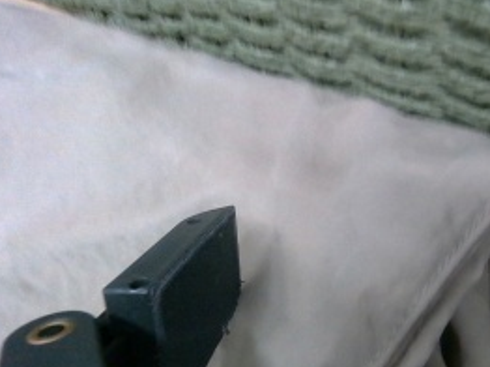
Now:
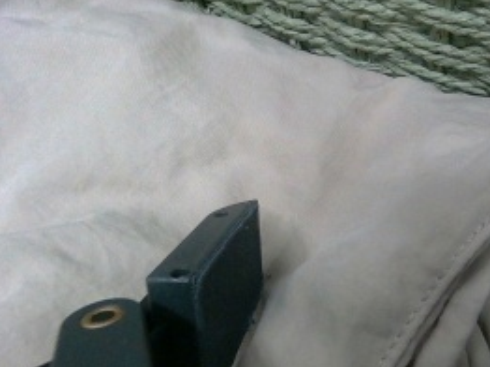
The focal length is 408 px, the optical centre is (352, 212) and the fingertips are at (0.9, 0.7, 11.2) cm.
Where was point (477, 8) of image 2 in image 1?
[423, 39]
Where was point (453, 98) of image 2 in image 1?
[411, 123]
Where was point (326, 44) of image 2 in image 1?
[293, 72]
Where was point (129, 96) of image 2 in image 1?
[109, 139]
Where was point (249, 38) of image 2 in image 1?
[219, 70]
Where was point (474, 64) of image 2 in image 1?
[427, 87]
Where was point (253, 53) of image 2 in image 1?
[222, 83]
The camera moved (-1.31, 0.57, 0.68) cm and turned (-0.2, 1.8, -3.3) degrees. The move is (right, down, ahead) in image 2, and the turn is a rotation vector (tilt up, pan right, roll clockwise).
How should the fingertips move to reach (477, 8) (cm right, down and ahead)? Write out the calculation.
Match in image 1: (423, 39)
Lens distortion: small
Without the rotation = (423, 39) rotated by (0.2, -1.8, 3.3) degrees = (420, 42)
Parallax in x = 420 − 477 = -57 px
Pixels from centre = 420 − 352 = 68 px
Depth = (focal length × move right − pixels from centre × move ahead) / parallax = (408 × (-1.31) − 68 × 0.68) / (-57) = (-534.48 − 46.24) / (-57) = -580.72 / (-57) = 10.2 cm
Right of the camera = (x − centre x) × depth / focal length = (477 − 352) × 10.2 / 408 = 3.1 cm
Down from the camera = (y − centre y) × depth / focal length = (8 − 212) × 10.2 / 408 = -5.1 cm
Offset = (right, down, depth) − fingertips = (3.1, -5.1, 10.2) − (0.9, 0.7, 11.2) = (2.2, -5.8, -1.0) cm
Between the fingers? no
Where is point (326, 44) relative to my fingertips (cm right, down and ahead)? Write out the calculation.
Match in image 1: (293, 72)
Lens distortion: small
Without the rotation = (293, 72) rotated by (0.2, -1.8, 3.3) degrees = (288, 66)
Parallax in x = 288 − 326 = -38 px
Pixels from centre = 288 − 352 = -64 px
Depth = (focal length × move right − pixels from centre × move ahead) / parallax = (408 × (-1.31) − (-64) × 0.68) / (-38) = (-534.48 − (-43.52)) / (-38) = -490.96 / (-38) = 12.9 cm
Right of the camera = (x − centre x) × depth / focal length = (326 − 352) × 12.9 / 408 = -0.8 cm
Down from the camera = (y − centre y) × depth / focal length = (44 − 212) × 12.9 / 408 = -5.3 cm
Offset = (right, down, depth) − fingertips = (-0.8, -5.3, 12.9) − (0.9, 0.7, 11.2) = (-1.7, -6.0, 1.7) cm
Between the fingers? no
